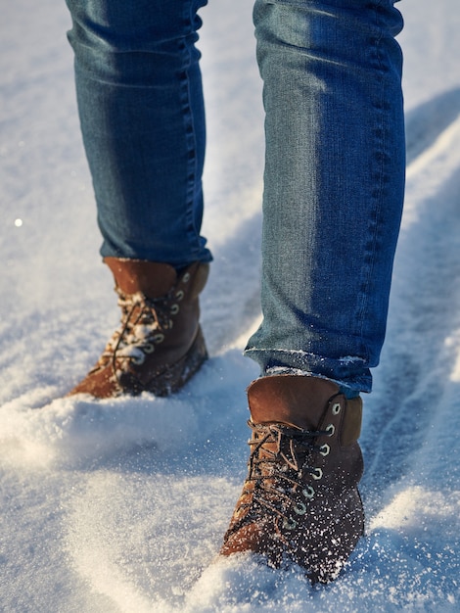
Q: How broad is the boot lacing seen at [284, 468]? Round it. Tell me briefly.
A: About 7 cm across.
Q: Does the brown leather boot seen at [300, 477] measure less than 7 cm from side to side? True or false?
A: False
Q: How far is it from the brown leather boot seen at [300, 477] over to the boot tongue seen at [290, 400]? Round it. Tell me briefly.
A: Somewhere around 7 cm.
Q: Estimate the camera's range to the brown leather boot seen at [300, 477]. Round it. Tell me briefly.
A: 103 cm from the camera.
Q: What's the z-distance of the boot tongue seen at [290, 400] from the camera? Round it. Answer in a sentence.
A: Its depth is about 103 cm.
